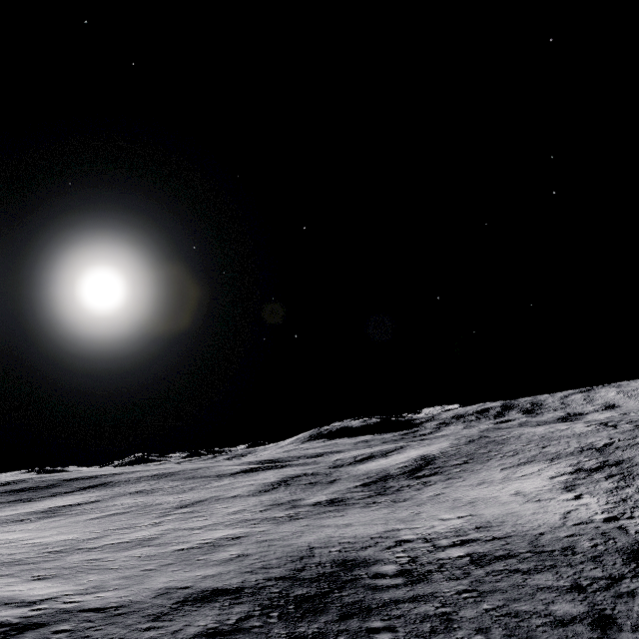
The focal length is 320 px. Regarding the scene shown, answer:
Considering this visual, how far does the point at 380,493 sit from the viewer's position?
31219 mm

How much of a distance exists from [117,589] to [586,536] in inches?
829

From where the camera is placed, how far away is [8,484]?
71562 millimetres

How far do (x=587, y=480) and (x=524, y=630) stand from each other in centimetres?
2250

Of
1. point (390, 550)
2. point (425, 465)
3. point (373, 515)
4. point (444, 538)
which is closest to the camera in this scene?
point (390, 550)

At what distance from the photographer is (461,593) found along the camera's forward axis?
11430 mm

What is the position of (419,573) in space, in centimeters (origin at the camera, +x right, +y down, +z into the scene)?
(414, 1049, 1319)

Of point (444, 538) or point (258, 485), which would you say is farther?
point (258, 485)

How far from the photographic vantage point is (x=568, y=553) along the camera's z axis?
13.8m

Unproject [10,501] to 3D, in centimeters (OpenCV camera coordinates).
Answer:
(-5141, 3032, 5316)

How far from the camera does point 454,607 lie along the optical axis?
10.6 meters

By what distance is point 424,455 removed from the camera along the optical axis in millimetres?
48812

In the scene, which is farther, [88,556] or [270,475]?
[270,475]

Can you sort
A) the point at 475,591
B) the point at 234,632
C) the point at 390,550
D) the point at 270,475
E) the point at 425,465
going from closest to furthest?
the point at 234,632, the point at 475,591, the point at 390,550, the point at 425,465, the point at 270,475

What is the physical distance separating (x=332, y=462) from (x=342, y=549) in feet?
162

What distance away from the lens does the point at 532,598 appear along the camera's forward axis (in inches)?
425

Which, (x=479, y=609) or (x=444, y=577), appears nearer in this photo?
(x=479, y=609)

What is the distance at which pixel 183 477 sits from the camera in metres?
61.1

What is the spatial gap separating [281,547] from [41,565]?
11.9 meters

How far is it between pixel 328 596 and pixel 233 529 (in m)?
12.4

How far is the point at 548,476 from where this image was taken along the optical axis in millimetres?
28734

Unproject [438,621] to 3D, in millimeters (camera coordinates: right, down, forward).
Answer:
(3717, 9409, 9953)

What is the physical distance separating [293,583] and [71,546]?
1623cm
